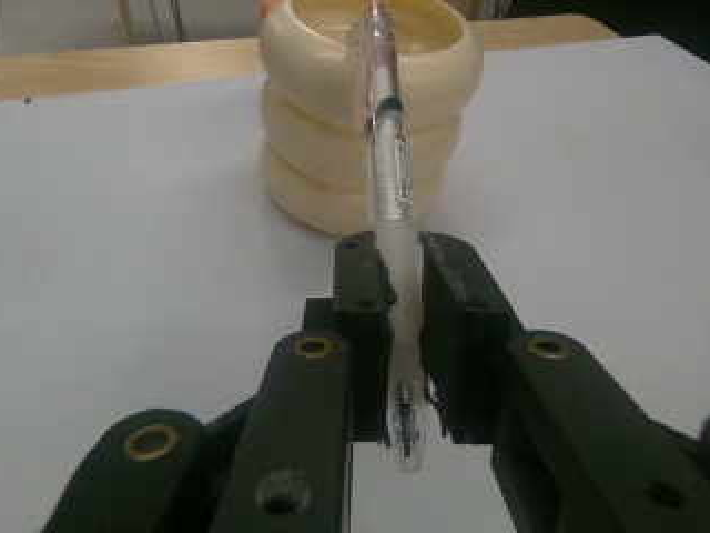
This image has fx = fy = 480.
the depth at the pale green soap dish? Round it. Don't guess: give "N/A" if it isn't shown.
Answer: N/A
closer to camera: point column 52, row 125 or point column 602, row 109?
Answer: Point column 52, row 125 is nearer the lens.
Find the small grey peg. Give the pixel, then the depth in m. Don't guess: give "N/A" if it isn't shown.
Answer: N/A
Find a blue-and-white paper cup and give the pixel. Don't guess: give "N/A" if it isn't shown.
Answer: N/A
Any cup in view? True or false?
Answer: true
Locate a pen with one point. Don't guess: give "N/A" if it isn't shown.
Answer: column 387, row 145
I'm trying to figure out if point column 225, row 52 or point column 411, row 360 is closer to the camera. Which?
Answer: Point column 411, row 360, I think.
